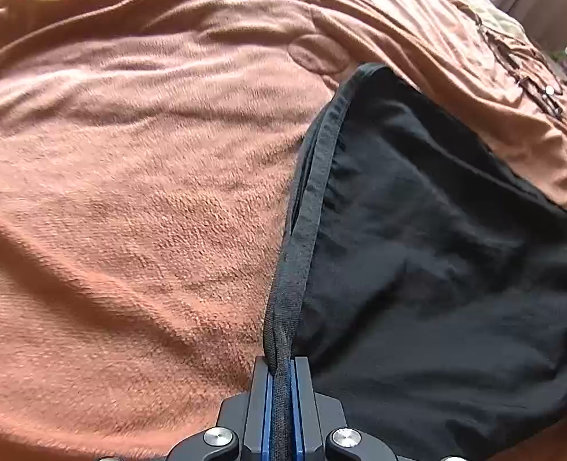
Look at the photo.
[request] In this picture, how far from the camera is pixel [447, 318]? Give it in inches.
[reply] From the viewpoint of this photo, pixel [447, 318] is 6.9 in away.
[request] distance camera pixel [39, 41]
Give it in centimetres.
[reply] The depth of pixel [39, 41] is 21.2 cm.
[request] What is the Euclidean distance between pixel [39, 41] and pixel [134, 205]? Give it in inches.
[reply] A straight line from pixel [39, 41] to pixel [134, 205] would be 7.8 in long.
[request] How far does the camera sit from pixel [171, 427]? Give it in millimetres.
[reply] Seen from the camera, pixel [171, 427] lies at a depth of 121 mm.
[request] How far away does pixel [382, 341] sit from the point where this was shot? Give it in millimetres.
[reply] Looking through the camera, pixel [382, 341] is about 160 mm away.
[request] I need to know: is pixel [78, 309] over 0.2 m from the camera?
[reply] No.
